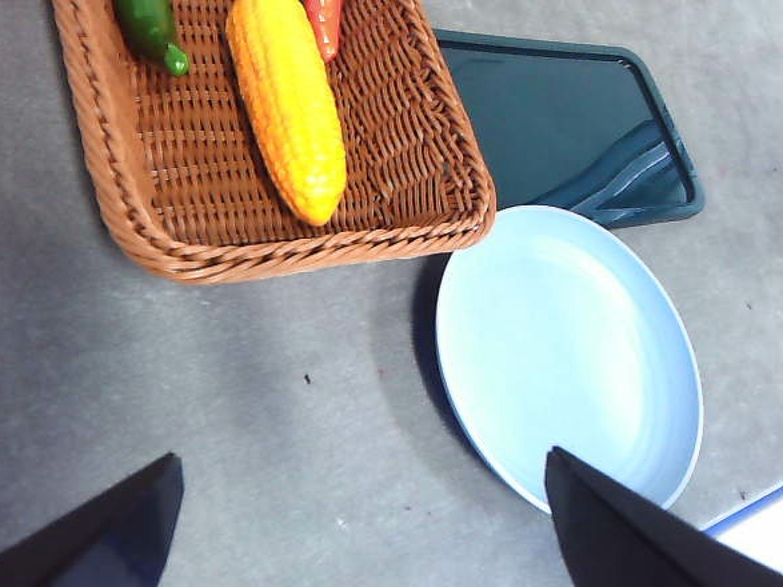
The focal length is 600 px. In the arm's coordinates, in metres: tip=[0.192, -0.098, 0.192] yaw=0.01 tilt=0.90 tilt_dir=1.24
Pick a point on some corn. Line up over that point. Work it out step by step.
Corn: pixel (287, 104)
Where the gripper would land: (213, 557)
Error right in the picture ~ 0.001 m
Error up in the picture ~ 0.205 m
Picture right, in the arm's axes = (cos(yaw), sin(yaw)) = (cos(0.01), sin(0.01)) = (1.000, 0.010)
Picture up, in the arm's axes = (-sin(yaw), cos(yaw)) = (-0.010, 1.000)
Move = error right * picture right + error up * picture up = 0.001 * (1.000, 0.010) + 0.205 * (-0.010, 1.000) = (-0.001, 0.205) m
Target = tip + move = (0.192, -0.098) + (-0.001, 0.205) = (0.191, 0.107) m
Length of the move = sqrt((-0.001)**2 + 0.205**2) = 0.205 m
Lined up already (within 0.02 m)? 0.205 >= 0.02, so no
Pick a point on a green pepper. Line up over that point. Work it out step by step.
Green pepper: pixel (150, 30)
Where the gripper would land: (213, 557)
Error right in the picture ~ -0.069 m
Error up in the picture ~ 0.241 m
Picture right, in the arm's axes = (cos(yaw), sin(yaw)) = (cos(0.01), sin(0.01)) = (1.000, 0.010)
Picture up, in the arm's axes = (-sin(yaw), cos(yaw)) = (-0.010, 1.000)
Move = error right * picture right + error up * picture up = -0.069 * (1.000, 0.010) + 0.241 * (-0.010, 1.000) = (-0.071, 0.240) m
Target = tip + move = (0.192, -0.098) + (-0.071, 0.240) = (0.121, 0.142) m
Length of the move = sqrt((-0.071)**2 + 0.240**2) = 0.250 m
Lined up already (within 0.02 m)? 0.250 >= 0.02, so no
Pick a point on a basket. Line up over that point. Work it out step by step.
Basket: pixel (130, 212)
Where the gripper would land: (213, 557)
Error right in the picture ~ -0.059 m
Error up in the picture ~ 0.120 m
Picture right, in the arm's axes = (cos(yaw), sin(yaw)) = (cos(0.01), sin(0.01)) = (1.000, 0.010)
Picture up, in the arm's axes = (-sin(yaw), cos(yaw)) = (-0.010, 1.000)
Move = error right * picture right + error up * picture up = -0.059 * (1.000, 0.010) + 0.120 * (-0.010, 1.000) = (-0.060, 0.119) m
Target = tip + move = (0.192, -0.098) + (-0.060, 0.119) = (0.132, 0.021) m
Length of the move = sqrt((-0.060)**2 + 0.119**2) = 0.133 m
Lined up already (within 0.02 m)? 0.133 >= 0.02, so no
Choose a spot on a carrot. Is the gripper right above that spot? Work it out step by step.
Carrot: pixel (324, 22)
Where the gripper would land: (213, 557)
Error right in the picture ~ 0.023 m
Error up in the picture ~ 0.297 m
Picture right, in the arm's axes = (cos(yaw), sin(yaw)) = (cos(0.01), sin(0.01)) = (1.000, 0.010)
Picture up, in the arm's axes = (-sin(yaw), cos(yaw)) = (-0.010, 1.000)
Move = error right * picture right + error up * picture up = 0.023 * (1.000, 0.010) + 0.297 * (-0.010, 1.000) = (0.020, 0.297) m
Target = tip + move = (0.192, -0.098) + (0.020, 0.297) = (0.212, 0.199) m
Length of the move = sqrt(0.020**2 + 0.297**2) = 0.298 m
Lined up (within 0.02 m)? 0.298 >= 0.02, so no
